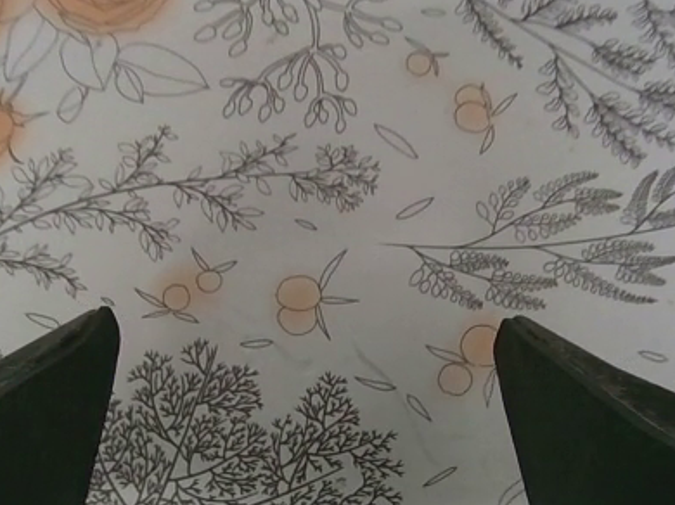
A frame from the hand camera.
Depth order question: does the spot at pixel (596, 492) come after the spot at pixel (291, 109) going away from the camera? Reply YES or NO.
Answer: NO
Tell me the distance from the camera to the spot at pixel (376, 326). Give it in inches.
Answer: 6.7
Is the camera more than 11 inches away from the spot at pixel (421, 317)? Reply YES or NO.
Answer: NO
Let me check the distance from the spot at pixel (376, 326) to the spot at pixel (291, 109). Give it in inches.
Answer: 2.4
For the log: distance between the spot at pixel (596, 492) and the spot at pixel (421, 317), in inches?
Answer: 3.0
